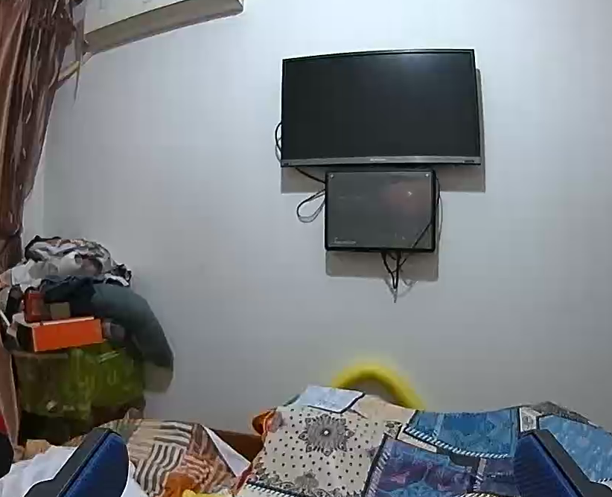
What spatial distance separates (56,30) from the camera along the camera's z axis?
2088 mm

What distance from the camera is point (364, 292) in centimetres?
172.6

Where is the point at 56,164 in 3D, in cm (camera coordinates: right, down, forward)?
(-132.8, -48.4, 219.0)

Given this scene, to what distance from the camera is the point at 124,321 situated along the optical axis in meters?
1.755

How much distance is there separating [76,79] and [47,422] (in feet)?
5.778

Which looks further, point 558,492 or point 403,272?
point 403,272

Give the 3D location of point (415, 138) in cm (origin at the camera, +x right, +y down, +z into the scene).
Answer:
(38.8, -40.5, 159.9)

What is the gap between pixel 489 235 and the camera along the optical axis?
1.582 metres

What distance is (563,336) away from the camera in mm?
1494

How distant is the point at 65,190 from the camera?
2.163m

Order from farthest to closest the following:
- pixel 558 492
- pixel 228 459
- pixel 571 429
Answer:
pixel 228 459, pixel 571 429, pixel 558 492

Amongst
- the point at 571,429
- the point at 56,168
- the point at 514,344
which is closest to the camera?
the point at 571,429

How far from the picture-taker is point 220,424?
1.903m

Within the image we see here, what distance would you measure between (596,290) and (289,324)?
1.206m

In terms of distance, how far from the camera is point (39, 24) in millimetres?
1993

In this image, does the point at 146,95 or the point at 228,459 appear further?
the point at 146,95

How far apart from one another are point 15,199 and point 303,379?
65.62 inches

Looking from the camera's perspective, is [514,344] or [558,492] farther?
[514,344]

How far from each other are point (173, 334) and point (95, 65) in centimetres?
148.7

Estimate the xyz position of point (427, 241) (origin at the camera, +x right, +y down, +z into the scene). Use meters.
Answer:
(0.426, -0.030, 1.579)

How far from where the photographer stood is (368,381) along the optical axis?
5.569 ft

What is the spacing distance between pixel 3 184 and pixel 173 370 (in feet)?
4.171

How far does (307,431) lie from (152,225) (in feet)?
4.645
